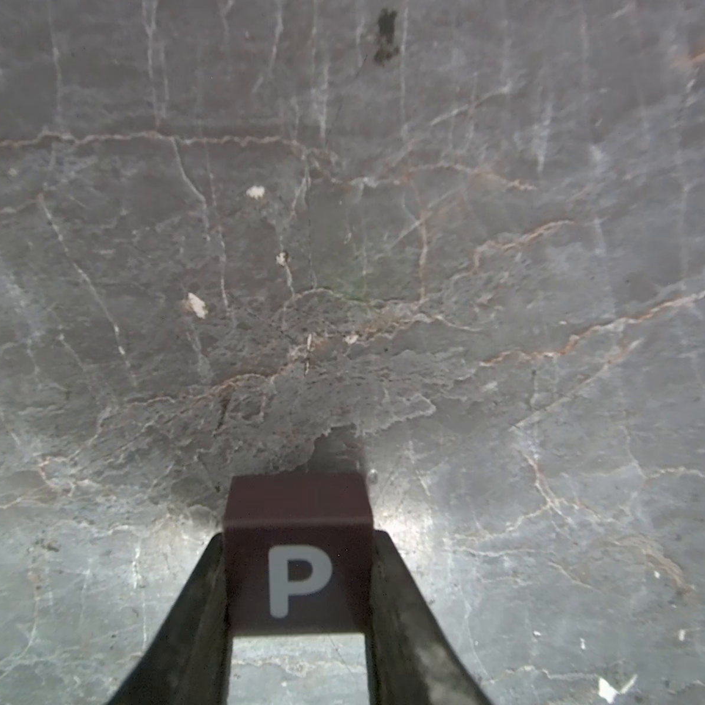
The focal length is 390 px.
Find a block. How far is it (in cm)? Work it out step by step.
Position in the image: (296, 517)
Edge pixels: (225, 556), (372, 550)
Apparent size = √((372 - 225)² + (556 - 550)²) = 147 px
Actual size ≈ 3.0 cm
Depth = focal length × actual size / apparent size = 390 × 3.0 / 147 = 8.0 cm
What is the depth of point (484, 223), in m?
0.086
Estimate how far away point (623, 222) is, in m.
0.087
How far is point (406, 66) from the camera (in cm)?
7.9
